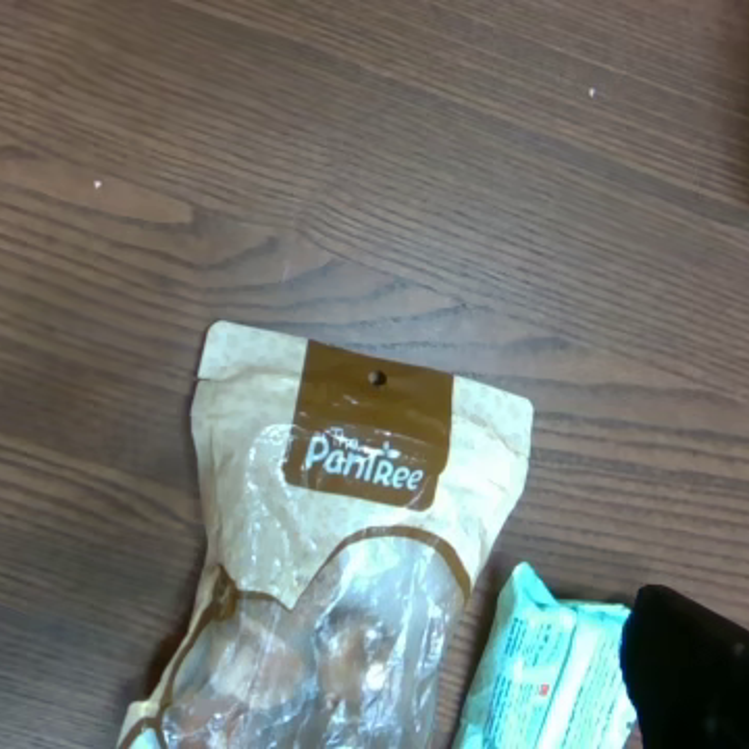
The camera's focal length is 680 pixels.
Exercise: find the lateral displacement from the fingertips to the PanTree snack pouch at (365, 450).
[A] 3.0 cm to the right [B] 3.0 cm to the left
[A] 3.0 cm to the right

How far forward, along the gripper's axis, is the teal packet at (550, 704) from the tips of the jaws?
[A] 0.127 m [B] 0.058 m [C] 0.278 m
[A] 0.127 m

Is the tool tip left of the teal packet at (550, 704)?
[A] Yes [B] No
[A] Yes

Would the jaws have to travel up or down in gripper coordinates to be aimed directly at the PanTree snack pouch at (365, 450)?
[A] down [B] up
[A] down

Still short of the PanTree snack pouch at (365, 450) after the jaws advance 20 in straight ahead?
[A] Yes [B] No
[B] No

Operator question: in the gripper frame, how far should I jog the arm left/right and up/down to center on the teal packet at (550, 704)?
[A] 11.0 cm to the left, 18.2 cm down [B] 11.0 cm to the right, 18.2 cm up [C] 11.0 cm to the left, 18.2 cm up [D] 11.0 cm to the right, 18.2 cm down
[D] 11.0 cm to the right, 18.2 cm down

